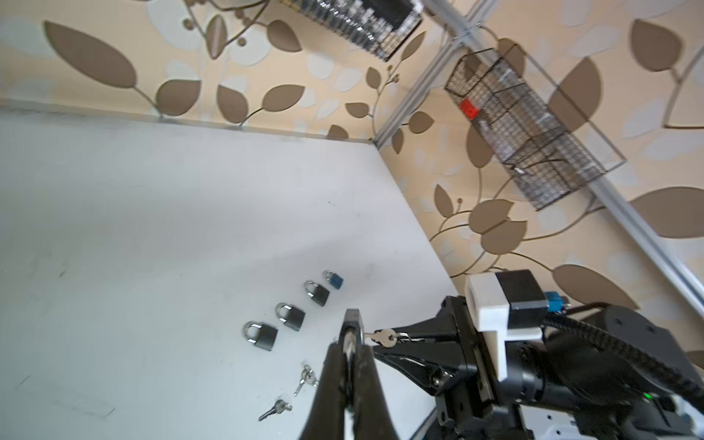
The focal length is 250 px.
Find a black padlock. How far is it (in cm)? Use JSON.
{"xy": [292, 319], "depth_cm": 43.3}
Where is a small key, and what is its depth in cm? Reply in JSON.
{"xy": [279, 407], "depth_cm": 36.8}
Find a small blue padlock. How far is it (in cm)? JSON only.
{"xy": [333, 278], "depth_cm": 52.4}
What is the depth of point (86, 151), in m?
0.401
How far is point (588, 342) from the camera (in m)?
0.192
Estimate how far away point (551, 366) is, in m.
0.226
